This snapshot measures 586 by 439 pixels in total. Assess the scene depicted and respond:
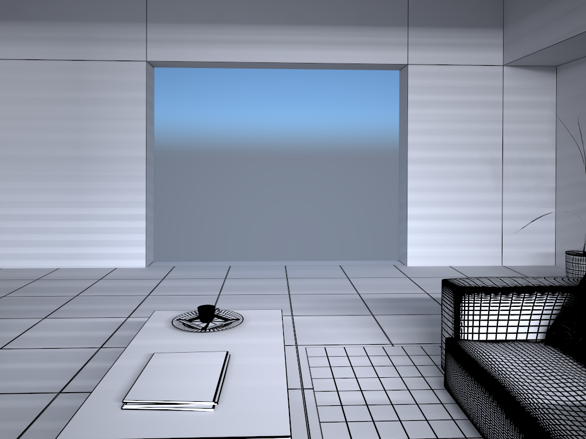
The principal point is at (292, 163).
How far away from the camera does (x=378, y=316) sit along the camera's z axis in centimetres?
375

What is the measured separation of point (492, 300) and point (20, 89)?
505 cm

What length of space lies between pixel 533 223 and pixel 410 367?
3.48 meters

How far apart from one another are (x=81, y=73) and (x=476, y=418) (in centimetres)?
492

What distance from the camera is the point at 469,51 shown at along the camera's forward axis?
5567mm

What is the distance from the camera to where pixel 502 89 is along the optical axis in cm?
558

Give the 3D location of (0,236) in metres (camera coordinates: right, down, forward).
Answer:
(-3.10, 0.77, 5.35)

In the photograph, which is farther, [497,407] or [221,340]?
[221,340]

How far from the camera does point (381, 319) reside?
3.68m

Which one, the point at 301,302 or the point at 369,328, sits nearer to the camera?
the point at 369,328

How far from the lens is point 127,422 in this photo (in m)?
1.47

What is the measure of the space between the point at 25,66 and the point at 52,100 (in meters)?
0.46

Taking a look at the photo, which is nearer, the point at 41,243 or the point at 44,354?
the point at 44,354

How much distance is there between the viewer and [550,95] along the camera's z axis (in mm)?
5608

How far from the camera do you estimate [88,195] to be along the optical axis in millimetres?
5391

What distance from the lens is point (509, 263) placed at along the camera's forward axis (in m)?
5.60

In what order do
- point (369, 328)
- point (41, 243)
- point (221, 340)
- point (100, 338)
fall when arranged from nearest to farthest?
1. point (221, 340)
2. point (100, 338)
3. point (369, 328)
4. point (41, 243)

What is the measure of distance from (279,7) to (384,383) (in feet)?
13.4

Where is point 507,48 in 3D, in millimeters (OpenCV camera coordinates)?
(2332, -1255, 5489)

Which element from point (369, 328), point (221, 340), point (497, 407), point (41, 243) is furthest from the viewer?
point (41, 243)

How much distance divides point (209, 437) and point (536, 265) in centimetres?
515

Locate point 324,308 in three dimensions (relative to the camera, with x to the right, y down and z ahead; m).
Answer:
(0.24, 1.14, 3.94)

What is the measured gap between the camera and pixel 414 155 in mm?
5545
